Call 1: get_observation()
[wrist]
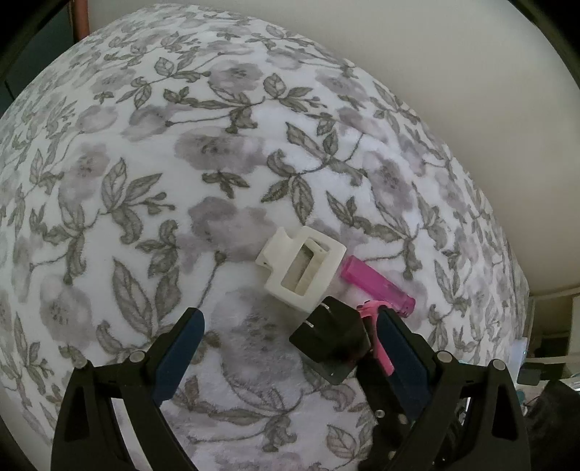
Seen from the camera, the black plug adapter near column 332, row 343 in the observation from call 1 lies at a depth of 113 millimetres.
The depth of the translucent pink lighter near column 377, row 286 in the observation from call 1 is 173 millimetres.
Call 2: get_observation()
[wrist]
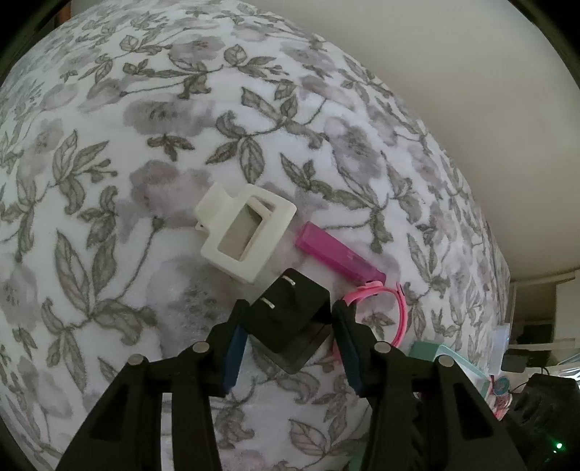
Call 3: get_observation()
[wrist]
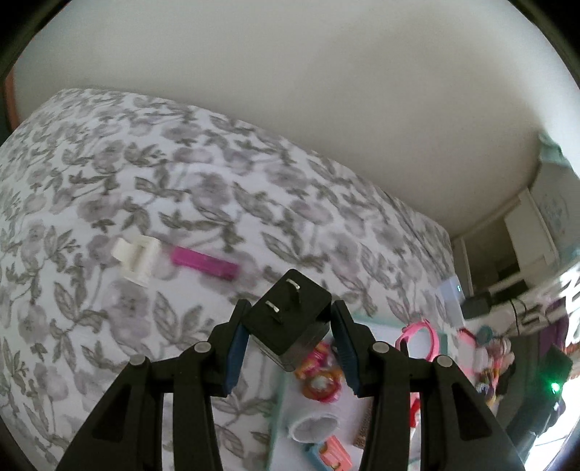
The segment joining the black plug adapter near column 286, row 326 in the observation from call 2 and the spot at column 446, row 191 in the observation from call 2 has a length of 305 millimetres.
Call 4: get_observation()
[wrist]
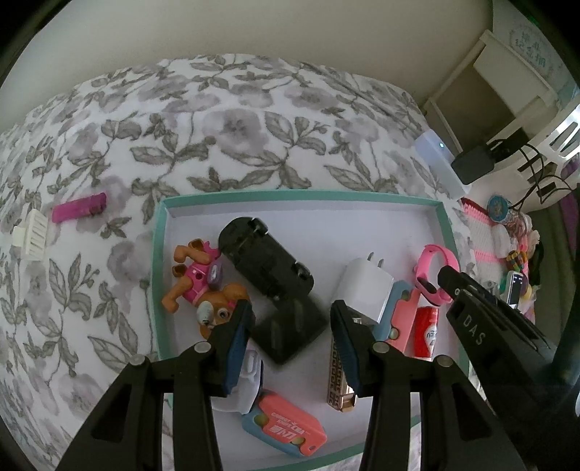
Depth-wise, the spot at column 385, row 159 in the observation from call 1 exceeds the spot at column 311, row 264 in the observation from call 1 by 52 millimetres.
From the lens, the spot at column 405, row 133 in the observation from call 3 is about 376 millimetres away.
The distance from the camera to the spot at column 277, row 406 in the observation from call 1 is 140 millimetres.
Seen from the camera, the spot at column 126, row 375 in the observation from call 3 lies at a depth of 56 millimetres.
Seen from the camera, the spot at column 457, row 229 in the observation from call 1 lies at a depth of 236 millimetres.
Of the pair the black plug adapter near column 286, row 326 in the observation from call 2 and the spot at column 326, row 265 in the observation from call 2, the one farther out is the spot at column 326, row 265 in the observation from call 2.
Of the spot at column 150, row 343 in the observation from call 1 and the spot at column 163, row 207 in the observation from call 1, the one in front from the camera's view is the spot at column 150, row 343 in the observation from call 1.
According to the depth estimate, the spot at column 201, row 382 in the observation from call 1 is 129 millimetres from the camera.
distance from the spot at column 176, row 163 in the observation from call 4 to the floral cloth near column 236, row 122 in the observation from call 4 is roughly 80 millimetres
